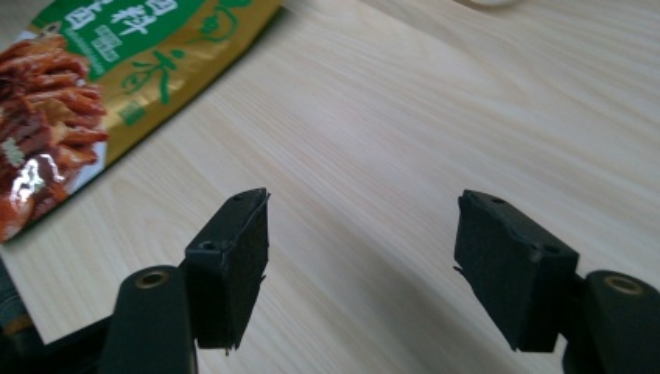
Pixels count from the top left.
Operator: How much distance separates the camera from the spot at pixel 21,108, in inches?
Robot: 8.3 in
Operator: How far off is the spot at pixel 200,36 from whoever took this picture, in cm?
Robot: 21.8 cm
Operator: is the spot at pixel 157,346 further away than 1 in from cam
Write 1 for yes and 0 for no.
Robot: 1
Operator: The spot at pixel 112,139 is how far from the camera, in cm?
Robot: 19.7 cm
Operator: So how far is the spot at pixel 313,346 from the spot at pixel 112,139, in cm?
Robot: 16.3 cm
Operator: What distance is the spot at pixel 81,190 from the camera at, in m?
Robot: 0.195 m
